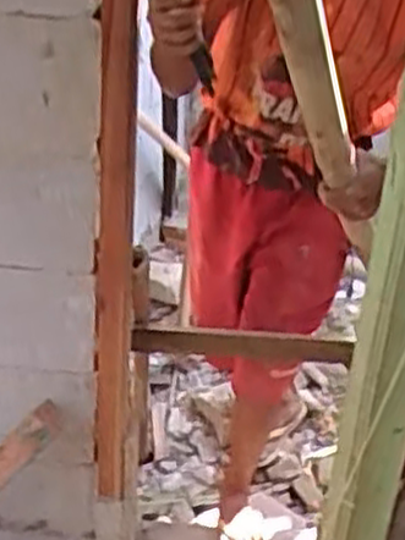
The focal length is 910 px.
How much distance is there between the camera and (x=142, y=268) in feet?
5.38

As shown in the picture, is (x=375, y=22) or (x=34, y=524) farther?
(x=34, y=524)

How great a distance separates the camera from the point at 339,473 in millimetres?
1114

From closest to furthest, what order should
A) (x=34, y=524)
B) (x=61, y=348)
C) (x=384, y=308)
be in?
(x=384, y=308), (x=61, y=348), (x=34, y=524)

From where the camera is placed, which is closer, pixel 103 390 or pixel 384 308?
pixel 384 308

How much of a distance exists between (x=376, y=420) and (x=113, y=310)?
0.71 meters

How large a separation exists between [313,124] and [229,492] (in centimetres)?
106.5

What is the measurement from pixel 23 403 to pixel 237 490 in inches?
23.51

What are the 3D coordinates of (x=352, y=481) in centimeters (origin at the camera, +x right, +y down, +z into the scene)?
(18.3, 25.6, 108.4)

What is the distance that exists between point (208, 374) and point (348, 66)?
4.601ft

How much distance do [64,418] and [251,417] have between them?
0.43 m

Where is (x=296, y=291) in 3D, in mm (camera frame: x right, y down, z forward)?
(187, 43, 1821)

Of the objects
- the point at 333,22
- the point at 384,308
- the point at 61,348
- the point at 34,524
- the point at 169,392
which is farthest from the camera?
the point at 169,392

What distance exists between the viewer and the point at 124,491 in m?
1.81

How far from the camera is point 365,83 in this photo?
165.5 centimetres

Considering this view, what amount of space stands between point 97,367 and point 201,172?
49.7 centimetres

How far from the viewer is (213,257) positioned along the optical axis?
2025 millimetres

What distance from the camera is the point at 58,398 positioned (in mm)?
1683

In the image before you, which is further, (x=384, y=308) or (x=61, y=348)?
(x=61, y=348)

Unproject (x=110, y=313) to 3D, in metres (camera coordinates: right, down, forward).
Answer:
(-0.166, 0.078, 1.643)

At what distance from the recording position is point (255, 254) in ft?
6.05

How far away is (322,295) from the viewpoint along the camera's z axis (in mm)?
1828

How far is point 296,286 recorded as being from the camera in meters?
1.81
